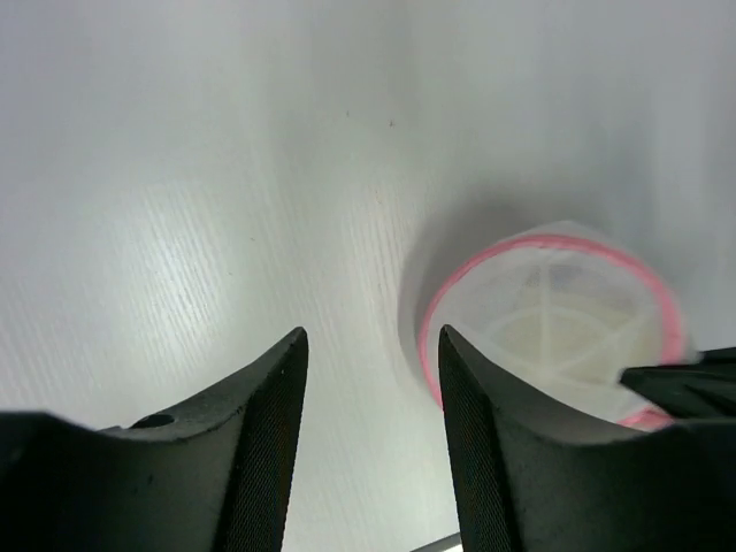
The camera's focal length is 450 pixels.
**At what distance from the camera does the point at (101, 266) appear (meters)? Round it. Number only.**
0.26

**The point at (128, 206) from the point at (228, 462), distance (meters)? Round it. Number only.**
0.22

**which one is more distant the point at (128, 206) or the point at (228, 462)**
point at (128, 206)

**Ranking the point at (125, 306) and the point at (424, 514) by distance from the camera, which comes out farther?**
point at (424, 514)

**How far does the point at (424, 514) sit from the point at (125, 306) (meters)? Round it. Number only.**
0.29

